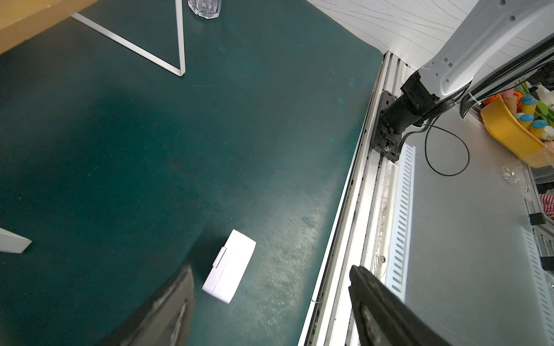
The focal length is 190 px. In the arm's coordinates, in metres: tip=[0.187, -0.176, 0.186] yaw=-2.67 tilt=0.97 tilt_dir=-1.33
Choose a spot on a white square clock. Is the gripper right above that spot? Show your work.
White square clock: pixel (230, 269)
Spot straight below the gripper: (237, 275)
Offset right in the image ≈ -0.007 m
Offset up in the image ≈ 0.005 m
Image right, in the arm's axes = (cos(yaw), sin(yaw)) = (cos(-2.67), sin(-2.67)) = (-0.891, -0.454)
Image up, in the arm's axes = (-sin(yaw), cos(yaw)) = (0.454, -0.891)
Move = offset right * image right + offset up * image up = -0.007 * (-0.891, -0.454) + 0.005 * (0.454, -0.891) = (0.009, -0.001) m
New position = tip + move = (0.187, -0.176) + (0.009, -0.001) = (0.196, -0.177) m
Length of the move = sqrt(0.009^2 + (-0.001)^2) = 0.009 m
Lined up (within 0.02 m)? 0.009 < 0.02, so yes
